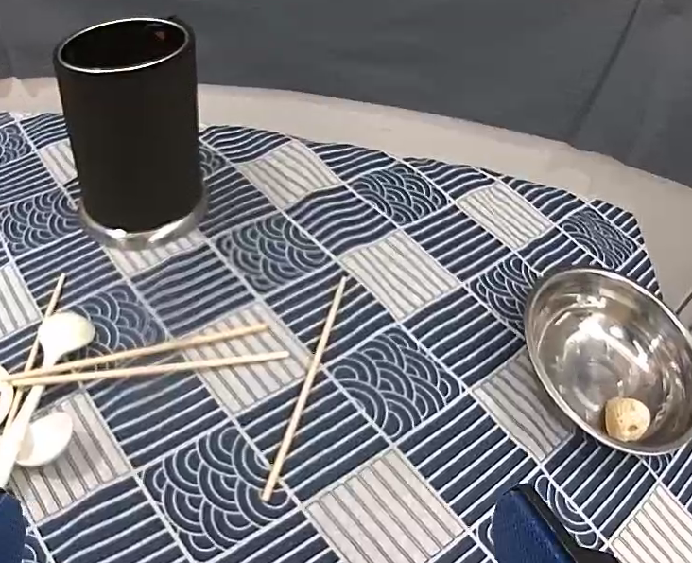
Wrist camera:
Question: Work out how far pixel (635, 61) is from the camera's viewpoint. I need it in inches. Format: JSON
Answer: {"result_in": 21.1}

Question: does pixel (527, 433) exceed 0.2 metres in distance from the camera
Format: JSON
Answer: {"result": true}

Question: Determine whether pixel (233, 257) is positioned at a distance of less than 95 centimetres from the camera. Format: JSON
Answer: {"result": true}

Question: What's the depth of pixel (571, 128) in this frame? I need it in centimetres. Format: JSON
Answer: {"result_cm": 61.0}

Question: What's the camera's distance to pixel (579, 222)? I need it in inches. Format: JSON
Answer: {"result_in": 21.5}

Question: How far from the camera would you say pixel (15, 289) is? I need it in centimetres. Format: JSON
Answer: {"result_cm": 40.5}

